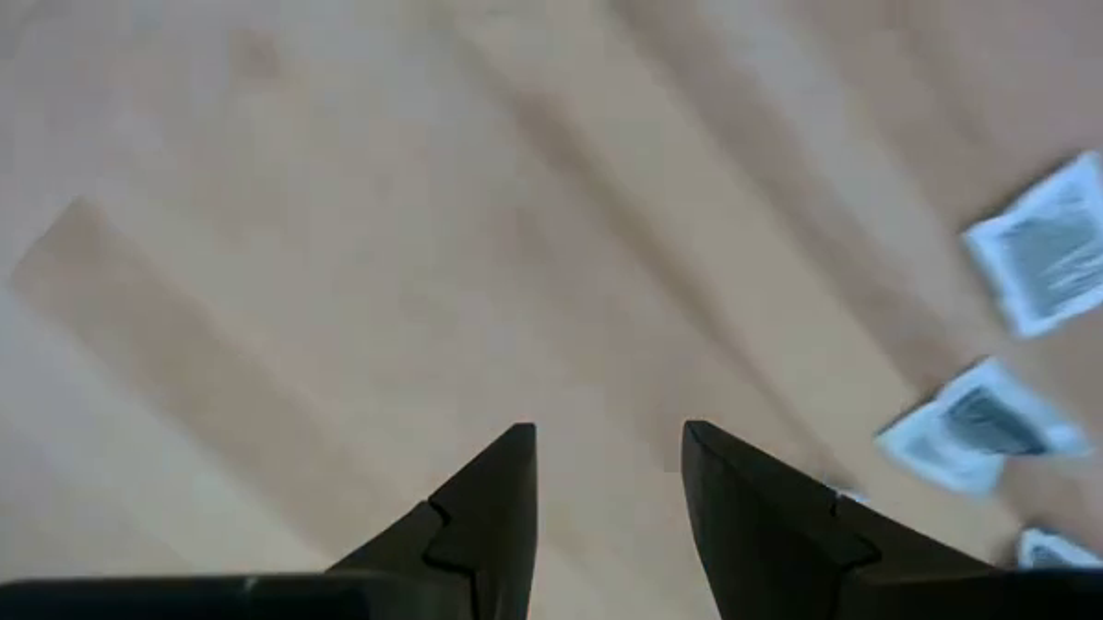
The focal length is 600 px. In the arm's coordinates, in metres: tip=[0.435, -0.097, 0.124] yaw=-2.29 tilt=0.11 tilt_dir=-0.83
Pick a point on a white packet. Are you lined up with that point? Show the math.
White packet: pixel (1052, 250)
Spot straight below the gripper: (575, 312)
Gap right in the picture ≈ 0.177 m
Gap up in the picture ≈ 0.024 m
Picture right, in the arm's axes = (cos(yaw), sin(yaw)) = (cos(-2.29), sin(-2.29)) = (-0.659, -0.752)
Picture up, in the arm's axes = (-sin(yaw), cos(yaw)) = (0.752, -0.659)
Move = gap right × picture right + gap up × picture up = 0.177 × (-0.659, -0.752) + 0.024 × (0.752, -0.659) = (-0.099, -0.149) m
Goal = tip + move = (0.435, -0.097) + (-0.099, -0.149) = (0.336, -0.246) m
Length of the move = √((-0.099)² + (-0.149)²) = 0.179 m
Lined up (within 0.02 m)? 0.179 ≥ 0.02, so no
